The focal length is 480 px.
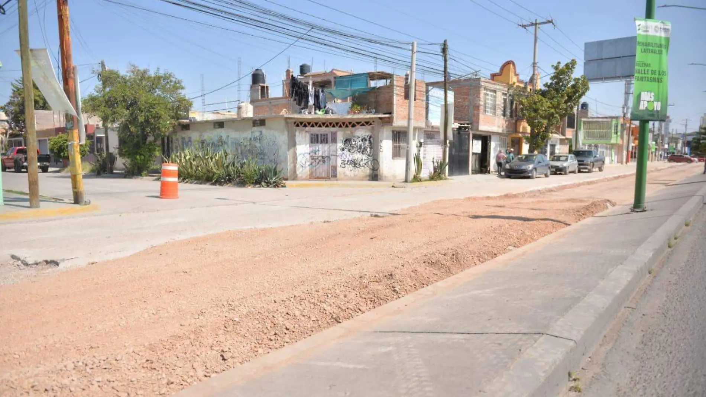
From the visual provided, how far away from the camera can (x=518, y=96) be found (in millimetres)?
36469

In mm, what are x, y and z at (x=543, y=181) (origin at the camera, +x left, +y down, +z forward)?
(-10257, -892, 26000)

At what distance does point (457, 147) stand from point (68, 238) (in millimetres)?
26342

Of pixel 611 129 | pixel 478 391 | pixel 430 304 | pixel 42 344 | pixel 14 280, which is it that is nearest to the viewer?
pixel 478 391

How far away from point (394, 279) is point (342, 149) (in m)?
20.4

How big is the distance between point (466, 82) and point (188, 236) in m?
28.7

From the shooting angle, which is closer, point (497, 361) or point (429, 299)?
point (497, 361)

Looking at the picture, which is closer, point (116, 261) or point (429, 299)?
point (429, 299)

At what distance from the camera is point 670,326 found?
4.34 metres

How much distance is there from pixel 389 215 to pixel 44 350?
8.65 m

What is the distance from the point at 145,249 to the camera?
7555 millimetres

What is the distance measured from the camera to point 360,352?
11.5 feet

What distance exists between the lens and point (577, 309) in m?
4.23

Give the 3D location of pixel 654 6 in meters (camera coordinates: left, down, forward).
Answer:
(-6.29, -4.01, 10.05)

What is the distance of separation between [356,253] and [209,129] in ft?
77.9

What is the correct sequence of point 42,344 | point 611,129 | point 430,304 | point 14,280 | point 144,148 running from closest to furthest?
point 42,344 → point 430,304 → point 14,280 → point 144,148 → point 611,129

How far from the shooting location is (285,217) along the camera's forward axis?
11625 millimetres

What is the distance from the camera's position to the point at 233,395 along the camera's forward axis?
2887 millimetres

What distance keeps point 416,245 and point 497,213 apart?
4488 millimetres

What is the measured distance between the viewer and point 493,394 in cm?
276

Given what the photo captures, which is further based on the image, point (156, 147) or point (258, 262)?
point (156, 147)

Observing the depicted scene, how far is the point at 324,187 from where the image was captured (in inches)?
878

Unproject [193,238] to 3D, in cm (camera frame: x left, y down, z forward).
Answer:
(277, 69, 837)
